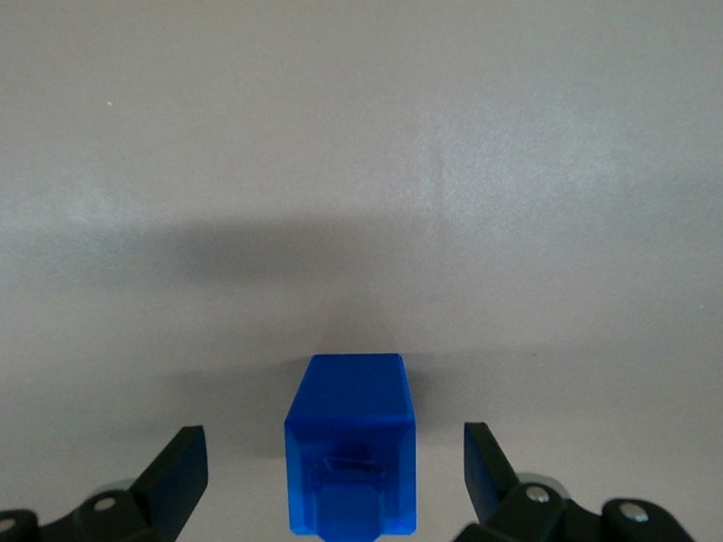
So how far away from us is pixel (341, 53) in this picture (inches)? about 7.9 inches
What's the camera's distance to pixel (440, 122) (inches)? about 8.0 inches
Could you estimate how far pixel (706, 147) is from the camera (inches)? about 8.0 inches
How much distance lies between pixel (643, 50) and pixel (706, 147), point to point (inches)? about 2.2 inches
